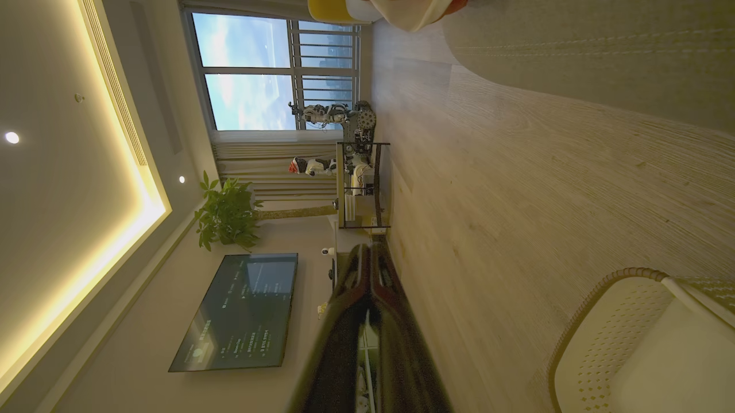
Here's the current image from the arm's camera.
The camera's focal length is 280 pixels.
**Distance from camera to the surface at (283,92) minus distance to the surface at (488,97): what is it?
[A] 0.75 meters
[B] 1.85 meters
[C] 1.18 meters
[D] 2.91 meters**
[D]

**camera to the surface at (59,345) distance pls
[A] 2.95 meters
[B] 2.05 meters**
[B]

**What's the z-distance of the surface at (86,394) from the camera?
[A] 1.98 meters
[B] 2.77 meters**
[A]

